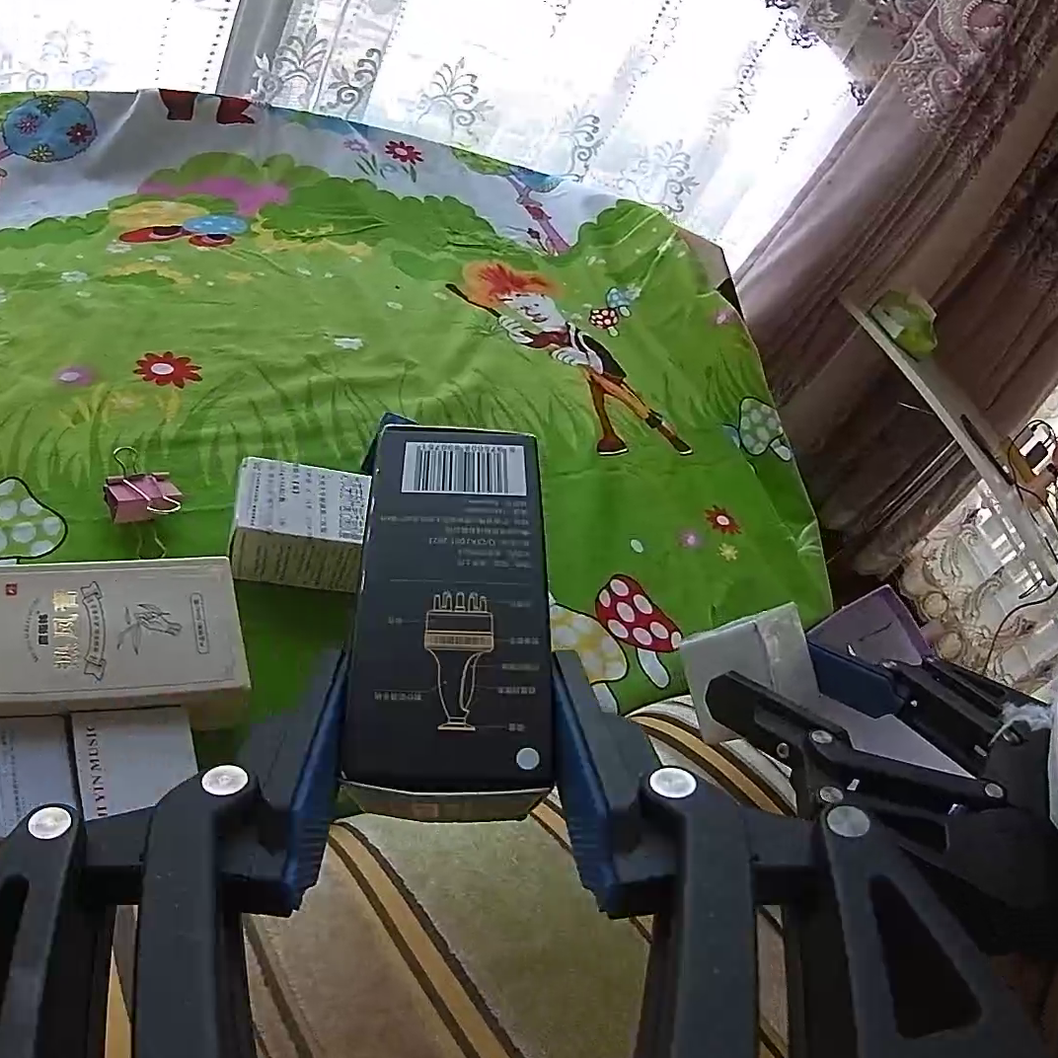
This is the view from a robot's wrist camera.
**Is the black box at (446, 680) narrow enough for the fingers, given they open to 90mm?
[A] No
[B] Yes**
B

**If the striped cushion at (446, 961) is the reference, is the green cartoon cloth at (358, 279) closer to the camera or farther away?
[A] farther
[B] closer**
A

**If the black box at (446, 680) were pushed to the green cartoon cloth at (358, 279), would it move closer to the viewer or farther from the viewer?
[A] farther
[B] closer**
A

